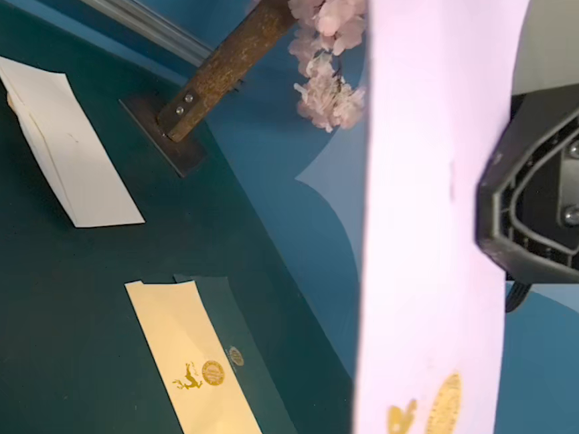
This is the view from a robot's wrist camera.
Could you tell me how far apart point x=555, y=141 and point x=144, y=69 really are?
69 centimetres

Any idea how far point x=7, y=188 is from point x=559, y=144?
37 centimetres

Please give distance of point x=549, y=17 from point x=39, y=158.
39 centimetres

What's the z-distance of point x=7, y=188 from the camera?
35 centimetres

